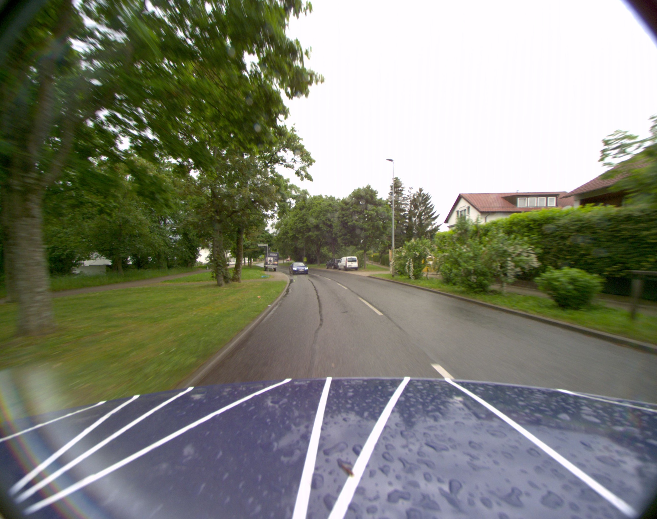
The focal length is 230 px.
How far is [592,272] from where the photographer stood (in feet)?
23.7

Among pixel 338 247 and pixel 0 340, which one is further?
pixel 338 247

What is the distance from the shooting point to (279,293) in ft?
36.6

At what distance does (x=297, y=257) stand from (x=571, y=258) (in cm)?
5869

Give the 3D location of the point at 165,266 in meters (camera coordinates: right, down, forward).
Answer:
(-21.43, 0.57, 30.17)

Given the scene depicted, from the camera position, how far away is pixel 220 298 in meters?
9.31

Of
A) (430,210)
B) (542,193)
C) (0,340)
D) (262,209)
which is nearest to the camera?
(0,340)

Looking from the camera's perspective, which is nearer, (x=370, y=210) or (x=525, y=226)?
(x=525, y=226)

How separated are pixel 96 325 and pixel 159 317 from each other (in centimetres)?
120

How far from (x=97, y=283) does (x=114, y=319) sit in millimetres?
15571

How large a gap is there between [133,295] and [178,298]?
3.35m

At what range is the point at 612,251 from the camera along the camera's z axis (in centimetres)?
669

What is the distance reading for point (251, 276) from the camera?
71.6 feet

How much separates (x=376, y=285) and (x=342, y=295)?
410 centimetres

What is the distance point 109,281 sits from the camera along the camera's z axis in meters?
17.9

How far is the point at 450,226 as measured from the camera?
3760 cm

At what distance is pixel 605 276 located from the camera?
6.89m

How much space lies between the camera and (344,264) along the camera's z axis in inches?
1165

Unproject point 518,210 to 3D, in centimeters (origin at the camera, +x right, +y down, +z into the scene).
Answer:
(2351, -640, 2881)

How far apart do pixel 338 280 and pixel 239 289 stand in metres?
8.10

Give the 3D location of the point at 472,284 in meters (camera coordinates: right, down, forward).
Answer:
(5.35, 0.84, 8.67)

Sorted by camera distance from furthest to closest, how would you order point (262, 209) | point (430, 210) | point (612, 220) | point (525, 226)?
point (430, 210) > point (262, 209) > point (525, 226) > point (612, 220)
